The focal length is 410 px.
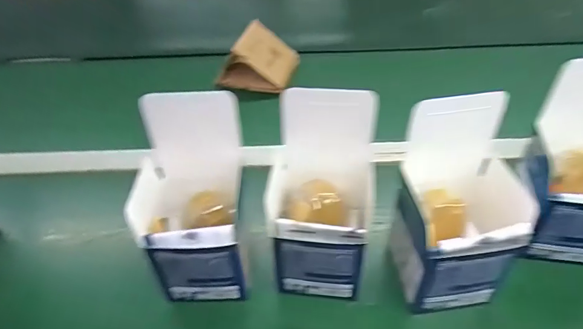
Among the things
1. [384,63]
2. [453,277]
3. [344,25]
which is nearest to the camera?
[453,277]

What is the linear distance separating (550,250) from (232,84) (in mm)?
486

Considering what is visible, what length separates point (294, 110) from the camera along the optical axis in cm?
35.4

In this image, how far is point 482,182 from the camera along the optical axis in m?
0.39

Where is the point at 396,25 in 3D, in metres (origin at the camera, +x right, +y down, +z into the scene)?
(0.243, -0.323, 0.947)

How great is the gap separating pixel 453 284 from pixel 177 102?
0.28 meters

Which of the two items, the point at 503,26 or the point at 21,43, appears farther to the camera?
the point at 21,43

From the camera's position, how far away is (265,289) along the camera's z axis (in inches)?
16.18

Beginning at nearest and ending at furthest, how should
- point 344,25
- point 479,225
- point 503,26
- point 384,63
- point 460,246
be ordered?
1. point 460,246
2. point 479,225
3. point 384,63
4. point 503,26
5. point 344,25

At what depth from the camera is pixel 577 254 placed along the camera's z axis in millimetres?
409

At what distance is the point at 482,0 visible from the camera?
86.2cm

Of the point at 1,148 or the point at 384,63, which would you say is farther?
the point at 1,148

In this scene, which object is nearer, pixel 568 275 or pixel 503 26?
pixel 568 275

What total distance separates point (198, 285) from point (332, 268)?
12.8 cm

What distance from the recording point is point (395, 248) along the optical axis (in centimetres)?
41.5

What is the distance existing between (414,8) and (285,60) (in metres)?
0.41

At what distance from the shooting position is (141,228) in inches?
13.63

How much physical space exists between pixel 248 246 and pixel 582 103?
34.0cm

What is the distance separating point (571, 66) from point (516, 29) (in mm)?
571

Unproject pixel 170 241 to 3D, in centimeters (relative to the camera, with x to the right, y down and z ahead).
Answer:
(-10.4, 6.6, 34.8)

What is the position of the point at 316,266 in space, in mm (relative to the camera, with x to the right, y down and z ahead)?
(23, 92, 367)

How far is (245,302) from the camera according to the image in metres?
0.41

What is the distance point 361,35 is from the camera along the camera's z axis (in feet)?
3.22
